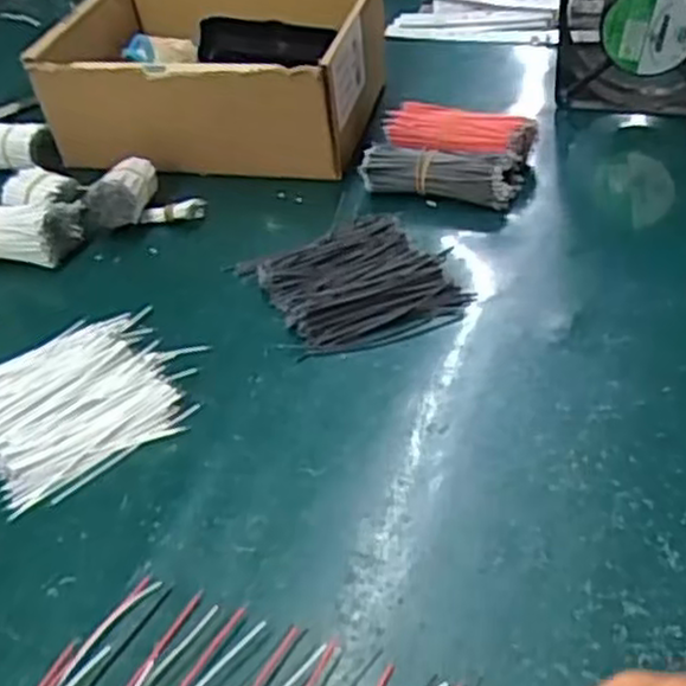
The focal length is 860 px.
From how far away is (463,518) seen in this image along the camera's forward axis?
35.6 cm

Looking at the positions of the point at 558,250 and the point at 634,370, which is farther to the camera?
the point at 558,250

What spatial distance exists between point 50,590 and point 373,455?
14.8cm

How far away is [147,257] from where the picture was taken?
0.545 meters

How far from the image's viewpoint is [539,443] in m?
0.386

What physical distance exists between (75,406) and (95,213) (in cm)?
18.0

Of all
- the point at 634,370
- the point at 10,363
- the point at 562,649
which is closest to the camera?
the point at 562,649

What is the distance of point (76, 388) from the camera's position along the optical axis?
0.439m

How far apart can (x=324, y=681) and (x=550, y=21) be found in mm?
603

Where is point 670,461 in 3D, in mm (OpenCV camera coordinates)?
(139, 50, 370)

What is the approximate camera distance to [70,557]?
36.7 cm

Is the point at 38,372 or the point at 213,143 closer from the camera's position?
the point at 38,372

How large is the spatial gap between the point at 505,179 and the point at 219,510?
0.916ft

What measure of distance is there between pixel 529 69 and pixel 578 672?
51.5 centimetres

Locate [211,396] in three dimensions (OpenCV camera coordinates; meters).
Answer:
(-0.066, 0.027, 0.433)

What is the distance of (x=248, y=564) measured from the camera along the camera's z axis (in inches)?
13.86

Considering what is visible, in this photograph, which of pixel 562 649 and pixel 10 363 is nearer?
pixel 562 649

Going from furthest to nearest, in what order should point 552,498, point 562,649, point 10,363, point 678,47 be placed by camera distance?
1. point 678,47
2. point 10,363
3. point 552,498
4. point 562,649

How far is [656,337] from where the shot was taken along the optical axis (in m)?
0.431

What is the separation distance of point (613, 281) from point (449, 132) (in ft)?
0.550

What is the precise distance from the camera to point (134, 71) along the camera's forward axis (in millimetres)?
571

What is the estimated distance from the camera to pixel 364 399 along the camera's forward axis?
0.425 metres

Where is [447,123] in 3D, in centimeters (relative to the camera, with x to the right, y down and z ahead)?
(7.0, -14.7, 57.6)
